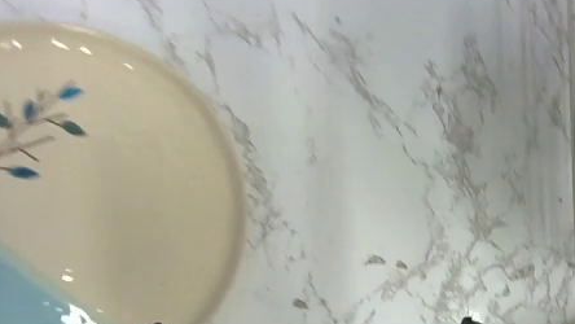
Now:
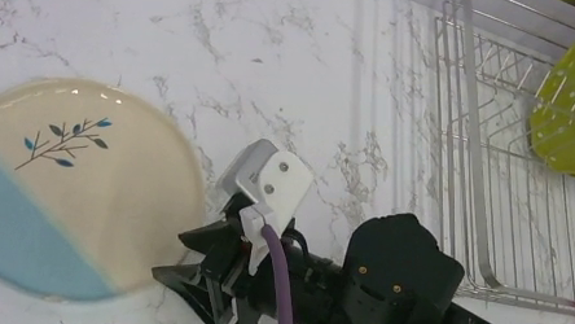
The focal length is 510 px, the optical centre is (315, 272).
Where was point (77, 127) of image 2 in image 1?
[28, 107]
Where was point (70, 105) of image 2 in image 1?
[10, 70]
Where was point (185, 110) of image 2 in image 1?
[194, 46]
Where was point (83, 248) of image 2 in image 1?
[80, 304]
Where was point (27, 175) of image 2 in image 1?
out of view
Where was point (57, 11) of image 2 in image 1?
out of view
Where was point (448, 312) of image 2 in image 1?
moved
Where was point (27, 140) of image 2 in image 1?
out of view
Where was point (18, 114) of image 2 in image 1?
out of view
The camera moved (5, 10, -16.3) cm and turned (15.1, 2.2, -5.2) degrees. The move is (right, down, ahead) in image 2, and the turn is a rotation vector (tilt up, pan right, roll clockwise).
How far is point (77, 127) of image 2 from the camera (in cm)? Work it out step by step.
In image 1: (28, 107)
Lens distortion: small
Without the rotation = (28, 107) rotated by (-15.1, -2.2, 5.2) degrees = (28, 220)
Disparity in y = 220 − 127 = 93 px
Pixels from centre = 220 − 272 = -52 px
Depth = (focal length × move down − pixels from centre × move ahead) ÷ disparity = (510 × 10 − (-52) × (-16.3)) ÷ 93 = (5100 − 847.6) ÷ 93 = 4252.4 ÷ 93 = 45.7 cm
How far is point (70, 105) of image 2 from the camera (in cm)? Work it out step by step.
In image 1: (10, 70)
Lens distortion: small
Without the rotation = (10, 70) rotated by (-15.1, -2.2, 5.2) degrees = (19, 185)
Disparity in y = 185 − 105 = 80 px
Pixels from centre = 185 − 272 = -87 px
Depth = (focal length × move down − pixels from centre × move ahead) ÷ disparity = (510 × 10 − (-87) × (-16.3)) ÷ 80 = (5100 − 1418.1) ÷ 80 = 3681.9 ÷ 80 = 46.0 cm
